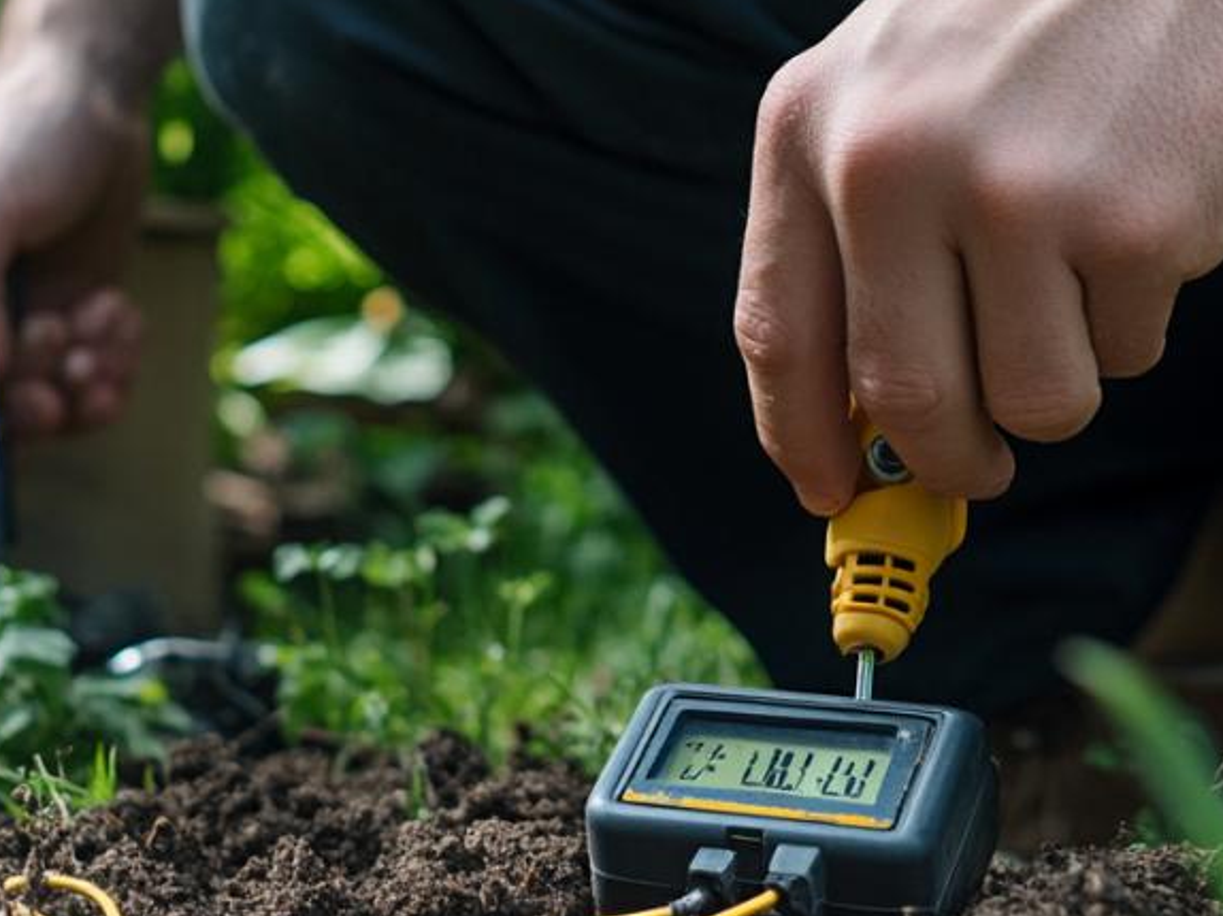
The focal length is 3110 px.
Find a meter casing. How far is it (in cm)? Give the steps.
Location: (789, 838)
Edge pixels: (586, 816), (996, 823)
Apparent size = √((996 − 586)² + (823 − 816)²) = 410 px
Physical size ≈ 9.2 cm
Depth = focal length × physical size / apparent size = 3110 × 9.2 / 410 = 69.8 cm
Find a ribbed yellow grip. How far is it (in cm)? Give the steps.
Location: (887, 561)
Edge pixels: (857, 652), (908, 484)
Apparent size = √((908 − 857)² + (652 − 484)²) = 176 px
Physical size ≈ 4.3 cm
Depth = focal length × physical size / apparent size = 3110 × 4.3 / 176 = 76.0 cm
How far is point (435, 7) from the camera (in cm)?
100.4
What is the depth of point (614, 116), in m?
1.000
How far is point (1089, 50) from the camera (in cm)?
67.6
